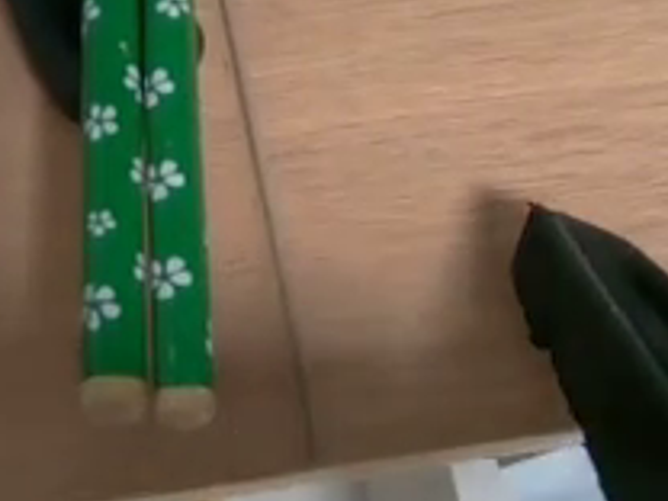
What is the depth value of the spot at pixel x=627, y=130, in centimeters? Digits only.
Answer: 17.2
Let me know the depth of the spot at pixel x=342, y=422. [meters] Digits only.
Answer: 0.152
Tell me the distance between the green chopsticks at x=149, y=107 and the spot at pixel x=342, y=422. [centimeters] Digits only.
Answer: 5.1
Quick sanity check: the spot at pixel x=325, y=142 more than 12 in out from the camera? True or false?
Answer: false
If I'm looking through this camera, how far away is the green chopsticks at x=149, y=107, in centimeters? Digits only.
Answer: 14.0
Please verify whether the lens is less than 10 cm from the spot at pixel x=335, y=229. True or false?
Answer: false
